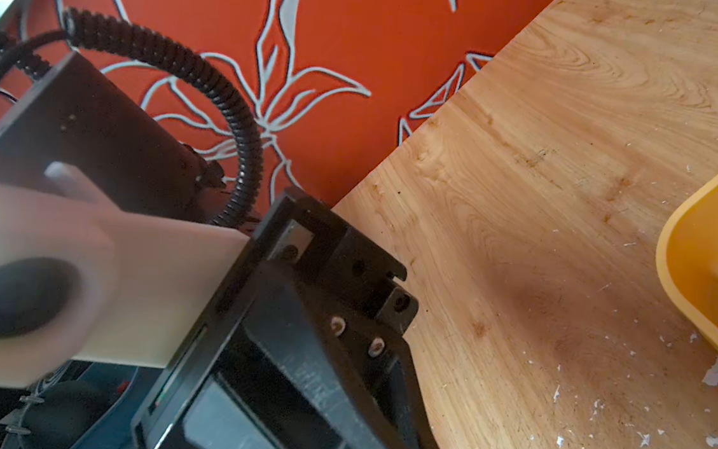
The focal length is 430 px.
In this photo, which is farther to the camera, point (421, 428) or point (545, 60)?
point (545, 60)

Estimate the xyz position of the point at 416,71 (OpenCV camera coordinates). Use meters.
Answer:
(0.091, -0.214, 0.666)

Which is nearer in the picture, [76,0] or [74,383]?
[76,0]

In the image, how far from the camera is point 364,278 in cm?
17.2

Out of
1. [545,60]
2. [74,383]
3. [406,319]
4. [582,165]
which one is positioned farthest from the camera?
[74,383]

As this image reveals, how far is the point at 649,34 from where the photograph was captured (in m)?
0.439

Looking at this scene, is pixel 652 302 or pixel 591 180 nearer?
pixel 652 302

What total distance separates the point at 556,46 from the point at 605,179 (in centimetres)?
23.9

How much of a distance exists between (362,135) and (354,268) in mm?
546

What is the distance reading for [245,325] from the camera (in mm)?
144

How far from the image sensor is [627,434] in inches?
9.77

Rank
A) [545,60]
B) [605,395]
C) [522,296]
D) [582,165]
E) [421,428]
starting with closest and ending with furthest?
[421,428]
[605,395]
[522,296]
[582,165]
[545,60]

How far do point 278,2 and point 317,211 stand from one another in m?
0.505

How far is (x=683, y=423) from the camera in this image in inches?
9.10

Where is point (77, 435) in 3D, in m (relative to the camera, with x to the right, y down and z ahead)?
(-0.421, 0.302, 0.680)

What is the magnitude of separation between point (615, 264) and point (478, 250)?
0.137 m

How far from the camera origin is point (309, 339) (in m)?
0.122

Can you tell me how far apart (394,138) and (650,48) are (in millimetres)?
376

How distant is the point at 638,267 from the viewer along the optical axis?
0.999ft

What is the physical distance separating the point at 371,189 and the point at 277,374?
51.7cm

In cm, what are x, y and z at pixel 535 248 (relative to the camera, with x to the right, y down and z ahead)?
(16.6, 2.2, 38.1)

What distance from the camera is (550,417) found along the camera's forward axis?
28.6 cm

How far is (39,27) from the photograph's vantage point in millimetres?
553
